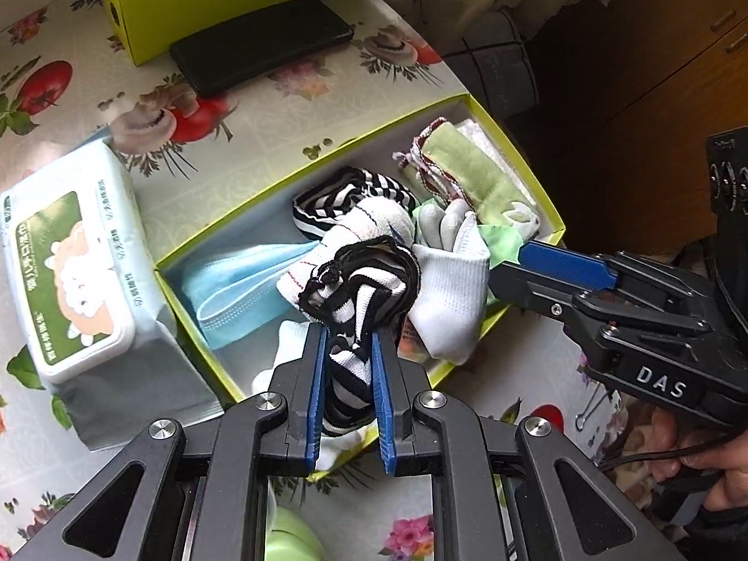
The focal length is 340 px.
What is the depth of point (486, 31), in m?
0.55
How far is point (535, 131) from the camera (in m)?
0.81
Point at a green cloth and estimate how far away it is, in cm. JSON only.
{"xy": [491, 193], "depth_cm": 23.2}
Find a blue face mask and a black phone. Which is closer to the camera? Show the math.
Blue face mask: at (233, 296), depth ~ 17.8 cm
Black phone: at (221, 56), depth ~ 24.5 cm
Depths: 17.8 < 24.5
Answer: blue face mask
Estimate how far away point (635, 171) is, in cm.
63.6
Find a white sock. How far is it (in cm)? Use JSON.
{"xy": [448, 311], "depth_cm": 18.5}
